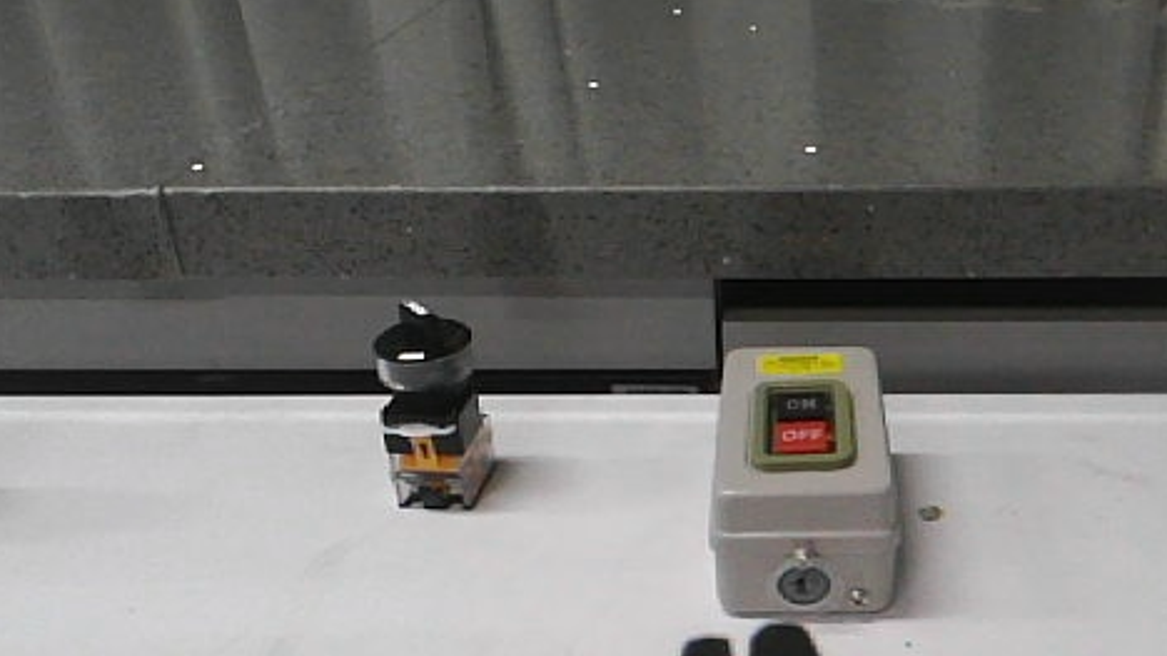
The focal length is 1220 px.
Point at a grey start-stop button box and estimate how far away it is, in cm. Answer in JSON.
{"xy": [806, 492], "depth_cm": 37.3}
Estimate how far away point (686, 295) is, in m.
0.517
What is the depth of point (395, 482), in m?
0.455
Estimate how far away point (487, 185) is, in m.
0.492
